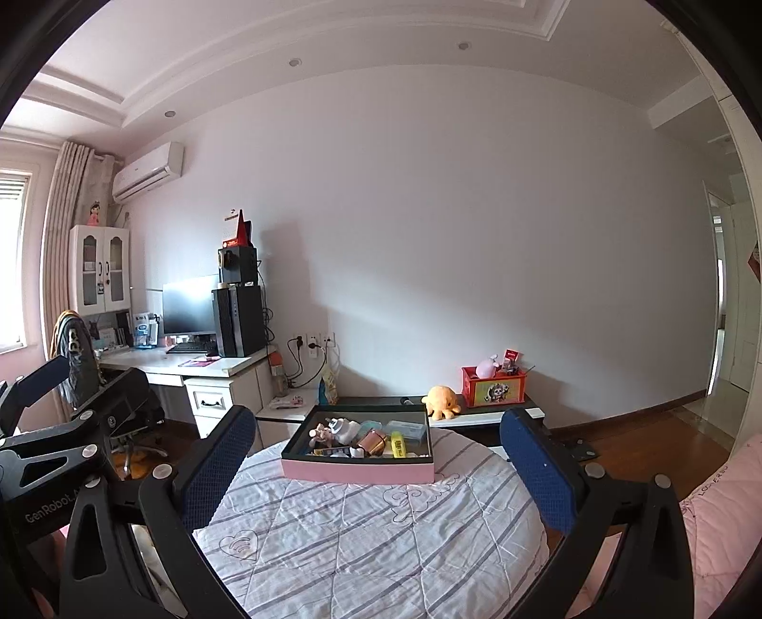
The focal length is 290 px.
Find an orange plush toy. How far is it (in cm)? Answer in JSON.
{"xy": [442, 401], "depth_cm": 136.9}
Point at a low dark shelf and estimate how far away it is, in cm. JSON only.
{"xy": [486, 414], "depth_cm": 133.3}
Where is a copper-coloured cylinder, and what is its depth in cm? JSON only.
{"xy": [372, 441], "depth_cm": 55.0}
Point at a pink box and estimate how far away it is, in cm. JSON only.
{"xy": [357, 469], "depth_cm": 47.5}
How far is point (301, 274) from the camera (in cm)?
166.5
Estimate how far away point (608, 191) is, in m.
1.388
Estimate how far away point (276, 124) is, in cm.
157.1
